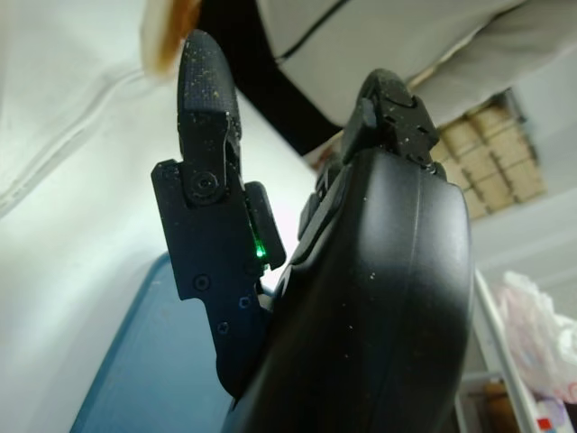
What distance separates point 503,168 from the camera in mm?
2588

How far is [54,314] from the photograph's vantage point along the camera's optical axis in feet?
0.51

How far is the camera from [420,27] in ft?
1.13

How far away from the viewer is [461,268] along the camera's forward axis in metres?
0.06

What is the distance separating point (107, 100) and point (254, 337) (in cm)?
27.3

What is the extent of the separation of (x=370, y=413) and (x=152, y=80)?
1.158 ft

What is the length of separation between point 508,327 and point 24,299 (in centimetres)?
172.6

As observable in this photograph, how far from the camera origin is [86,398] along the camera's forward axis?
0.481ft

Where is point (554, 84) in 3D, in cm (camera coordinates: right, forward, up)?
(255.7, 240.8, 117.8)

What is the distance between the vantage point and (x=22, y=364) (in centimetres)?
13.6

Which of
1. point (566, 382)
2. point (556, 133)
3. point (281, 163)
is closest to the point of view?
point (281, 163)

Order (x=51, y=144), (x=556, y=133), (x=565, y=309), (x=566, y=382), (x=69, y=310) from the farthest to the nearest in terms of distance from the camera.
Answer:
1. (x=565, y=309)
2. (x=556, y=133)
3. (x=566, y=382)
4. (x=51, y=144)
5. (x=69, y=310)

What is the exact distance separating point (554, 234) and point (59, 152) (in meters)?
4.00

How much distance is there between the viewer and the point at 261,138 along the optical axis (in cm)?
43.7

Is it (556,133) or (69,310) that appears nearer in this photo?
(69,310)

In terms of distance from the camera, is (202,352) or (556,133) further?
(556,133)

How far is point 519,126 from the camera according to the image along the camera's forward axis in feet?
7.90

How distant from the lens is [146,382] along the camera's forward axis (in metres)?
0.17

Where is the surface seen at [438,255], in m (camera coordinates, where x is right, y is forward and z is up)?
(0.038, 0.064, -0.010)

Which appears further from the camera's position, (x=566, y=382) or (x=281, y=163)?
(x=566, y=382)

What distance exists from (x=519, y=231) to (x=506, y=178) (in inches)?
27.14

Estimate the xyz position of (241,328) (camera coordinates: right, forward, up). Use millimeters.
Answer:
(-10, 71, -30)

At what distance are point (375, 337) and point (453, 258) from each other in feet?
0.09
